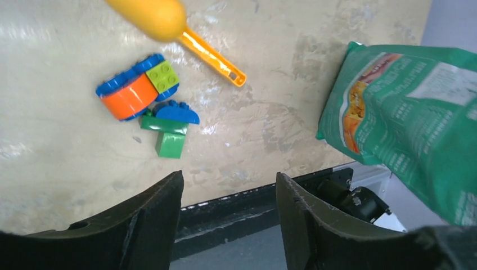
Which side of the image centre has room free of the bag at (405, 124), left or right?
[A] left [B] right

A

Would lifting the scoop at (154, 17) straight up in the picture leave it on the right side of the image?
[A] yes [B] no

B

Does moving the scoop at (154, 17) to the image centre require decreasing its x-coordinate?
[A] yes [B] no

B

